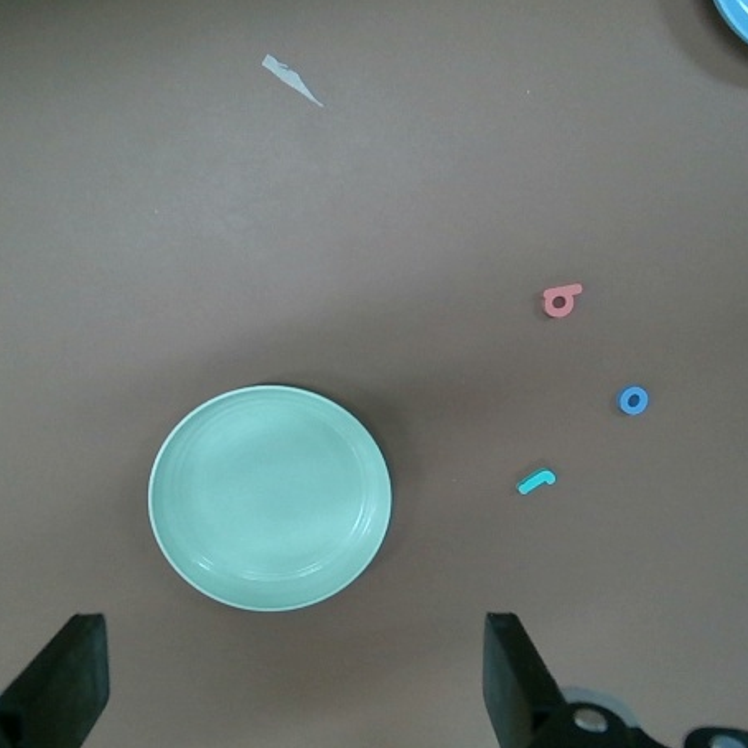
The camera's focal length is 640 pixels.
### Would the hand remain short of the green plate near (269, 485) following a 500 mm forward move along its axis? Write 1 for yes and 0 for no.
0

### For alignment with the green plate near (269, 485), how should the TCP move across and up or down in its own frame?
4.8 cm left, then 5.4 cm down

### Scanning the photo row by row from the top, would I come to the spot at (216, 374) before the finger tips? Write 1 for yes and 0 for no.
1

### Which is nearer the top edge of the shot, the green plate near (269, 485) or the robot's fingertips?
the green plate near (269, 485)

